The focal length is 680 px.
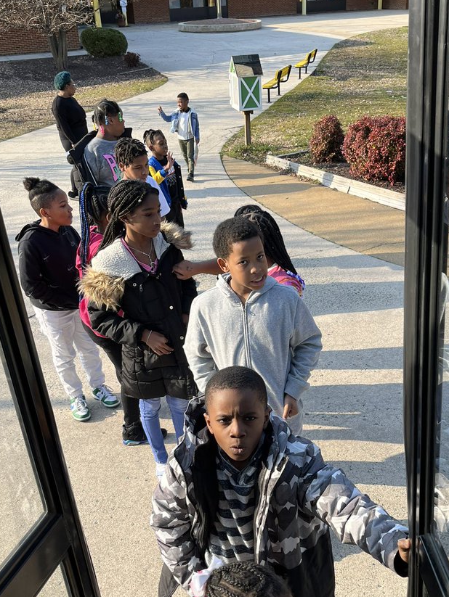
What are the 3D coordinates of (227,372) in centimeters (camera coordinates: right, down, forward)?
(1, 24, 217)

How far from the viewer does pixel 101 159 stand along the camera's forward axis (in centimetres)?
579

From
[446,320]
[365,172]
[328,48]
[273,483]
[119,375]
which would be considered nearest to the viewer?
[446,320]

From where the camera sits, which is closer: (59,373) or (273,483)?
(273,483)

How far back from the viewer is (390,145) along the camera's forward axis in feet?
30.9

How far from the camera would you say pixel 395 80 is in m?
18.6

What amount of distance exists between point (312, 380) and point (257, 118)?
11524 millimetres

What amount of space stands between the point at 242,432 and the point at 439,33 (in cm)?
123

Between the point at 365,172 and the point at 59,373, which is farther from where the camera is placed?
the point at 365,172

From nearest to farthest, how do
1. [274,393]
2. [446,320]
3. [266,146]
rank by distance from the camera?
[446,320], [274,393], [266,146]

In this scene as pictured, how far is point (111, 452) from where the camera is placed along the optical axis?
434 centimetres

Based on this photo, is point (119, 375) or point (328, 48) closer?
point (119, 375)

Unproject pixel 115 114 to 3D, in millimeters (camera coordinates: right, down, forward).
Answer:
(-901, -1533, 5811)

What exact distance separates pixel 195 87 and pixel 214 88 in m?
0.70

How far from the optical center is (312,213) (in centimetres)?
885

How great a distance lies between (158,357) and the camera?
3.53 metres

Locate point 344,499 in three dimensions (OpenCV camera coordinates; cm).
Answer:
(36, 60, 199)

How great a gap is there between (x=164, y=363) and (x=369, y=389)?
1.80m

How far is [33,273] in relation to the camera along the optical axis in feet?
13.4

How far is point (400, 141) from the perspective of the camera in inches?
372

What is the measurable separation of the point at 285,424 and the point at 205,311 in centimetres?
92

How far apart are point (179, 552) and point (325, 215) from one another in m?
6.93

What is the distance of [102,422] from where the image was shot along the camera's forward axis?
4.67m
